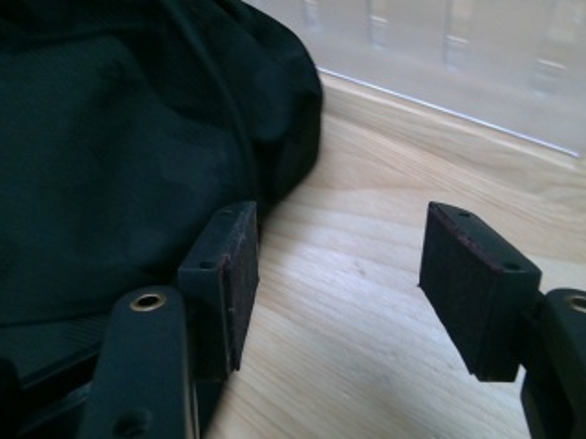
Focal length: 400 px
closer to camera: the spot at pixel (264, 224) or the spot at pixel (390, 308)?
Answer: the spot at pixel (390, 308)
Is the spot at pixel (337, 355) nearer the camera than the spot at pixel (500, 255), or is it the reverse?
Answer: the spot at pixel (500, 255)
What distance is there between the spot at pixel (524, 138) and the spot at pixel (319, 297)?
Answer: 5.3 inches
